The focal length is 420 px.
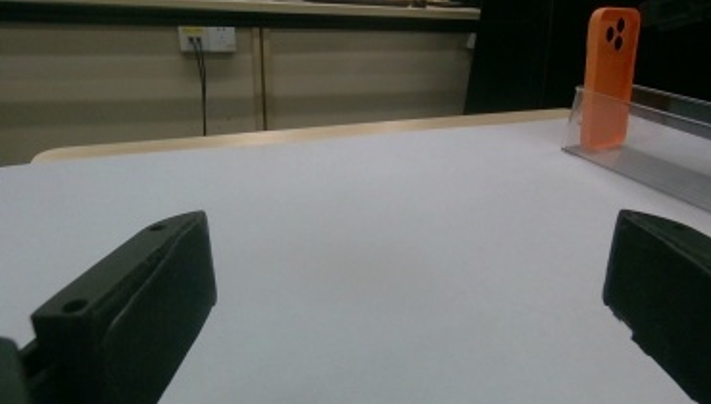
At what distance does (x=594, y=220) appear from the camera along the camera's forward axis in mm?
338

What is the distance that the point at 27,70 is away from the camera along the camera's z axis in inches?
46.78

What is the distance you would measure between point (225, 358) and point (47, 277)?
12.9 centimetres

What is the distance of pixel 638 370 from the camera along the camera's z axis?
7.98 inches

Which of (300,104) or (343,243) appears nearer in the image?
(343,243)

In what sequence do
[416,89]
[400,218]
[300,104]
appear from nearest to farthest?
[400,218], [300,104], [416,89]

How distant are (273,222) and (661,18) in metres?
0.429

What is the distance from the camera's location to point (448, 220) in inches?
12.78

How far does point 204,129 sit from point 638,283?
153.4cm

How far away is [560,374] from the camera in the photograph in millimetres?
199

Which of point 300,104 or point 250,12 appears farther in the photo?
point 300,104

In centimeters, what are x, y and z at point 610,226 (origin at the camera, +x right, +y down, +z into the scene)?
(20.7, 2.0, 33.1)

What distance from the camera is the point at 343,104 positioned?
169.5 centimetres

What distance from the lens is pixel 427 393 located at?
0.614 feet

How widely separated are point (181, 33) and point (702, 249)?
57.14 inches

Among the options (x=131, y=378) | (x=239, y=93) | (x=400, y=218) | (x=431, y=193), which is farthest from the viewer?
(x=239, y=93)

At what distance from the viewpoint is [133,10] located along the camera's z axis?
119.9 centimetres

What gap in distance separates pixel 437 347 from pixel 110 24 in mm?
1376

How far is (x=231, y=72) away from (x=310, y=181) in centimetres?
121.0

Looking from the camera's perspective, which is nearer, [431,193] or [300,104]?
[431,193]

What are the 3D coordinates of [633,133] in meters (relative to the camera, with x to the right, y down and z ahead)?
(0.281, -0.069, 0.410)

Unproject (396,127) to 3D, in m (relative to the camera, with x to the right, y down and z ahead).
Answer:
(0.058, -0.102, 0.575)

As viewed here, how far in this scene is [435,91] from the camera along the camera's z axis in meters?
1.873
